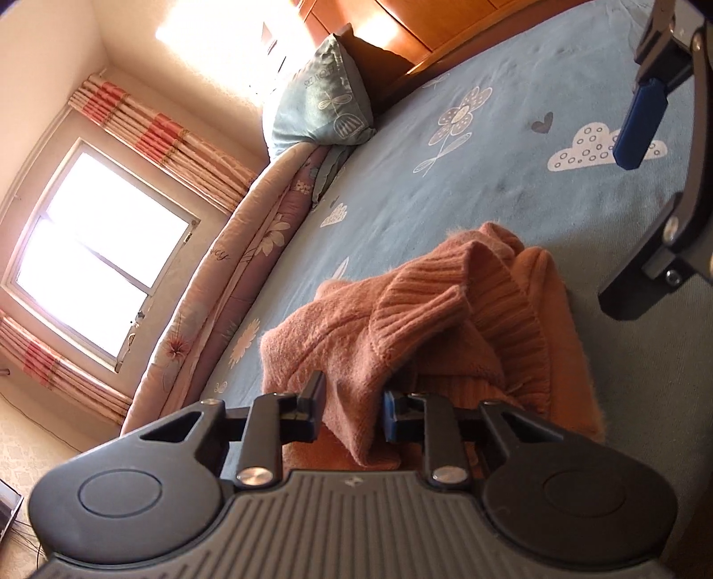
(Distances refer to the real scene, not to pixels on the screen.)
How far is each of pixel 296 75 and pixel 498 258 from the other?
3.844ft

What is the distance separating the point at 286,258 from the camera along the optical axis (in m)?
0.94

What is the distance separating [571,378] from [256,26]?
1.61 metres

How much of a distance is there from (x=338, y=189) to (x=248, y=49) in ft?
3.41

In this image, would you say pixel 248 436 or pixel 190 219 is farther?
pixel 190 219

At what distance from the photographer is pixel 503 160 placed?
342mm

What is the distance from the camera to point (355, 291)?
0.581 ft

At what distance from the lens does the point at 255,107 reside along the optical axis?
1.74 m

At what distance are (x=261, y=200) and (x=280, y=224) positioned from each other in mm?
107

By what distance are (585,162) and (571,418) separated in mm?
241

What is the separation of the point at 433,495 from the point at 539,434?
0.04m

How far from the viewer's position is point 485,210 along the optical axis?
1.067ft

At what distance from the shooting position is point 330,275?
58.2 cm

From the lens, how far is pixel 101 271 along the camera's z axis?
2.11m

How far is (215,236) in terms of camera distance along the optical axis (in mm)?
2409

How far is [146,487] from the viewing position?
0.05m

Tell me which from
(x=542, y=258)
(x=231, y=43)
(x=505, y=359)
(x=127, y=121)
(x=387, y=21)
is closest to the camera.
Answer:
(x=505, y=359)

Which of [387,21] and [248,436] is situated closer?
[248,436]

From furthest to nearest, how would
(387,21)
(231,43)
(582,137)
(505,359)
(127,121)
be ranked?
(127,121)
(231,43)
(387,21)
(582,137)
(505,359)

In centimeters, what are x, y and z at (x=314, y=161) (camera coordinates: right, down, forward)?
(-13.5, -48.7, 109.2)

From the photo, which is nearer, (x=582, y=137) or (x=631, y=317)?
(x=631, y=317)

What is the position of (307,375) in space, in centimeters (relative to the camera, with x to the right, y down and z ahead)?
(-2.5, 4.1, 17.7)

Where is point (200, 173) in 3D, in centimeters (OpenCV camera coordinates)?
(-113.2, -94.5, 216.6)
